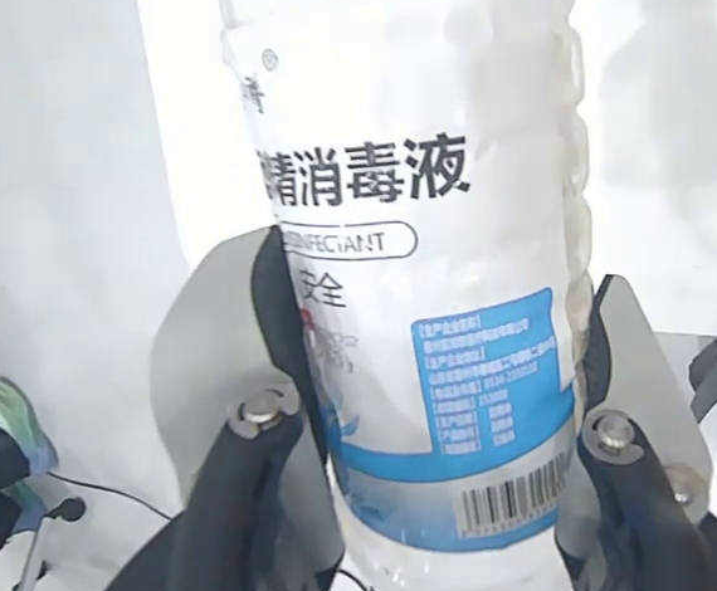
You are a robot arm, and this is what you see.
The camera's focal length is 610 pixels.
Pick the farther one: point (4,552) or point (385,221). Point (4,552)
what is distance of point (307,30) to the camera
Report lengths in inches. 3.4 inches
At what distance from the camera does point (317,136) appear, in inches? 3.6 inches
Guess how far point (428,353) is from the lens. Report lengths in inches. 3.8 inches
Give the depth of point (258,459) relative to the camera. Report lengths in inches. 3.5 inches
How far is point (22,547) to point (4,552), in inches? 3.8 inches
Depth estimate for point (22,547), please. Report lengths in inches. 72.7 inches
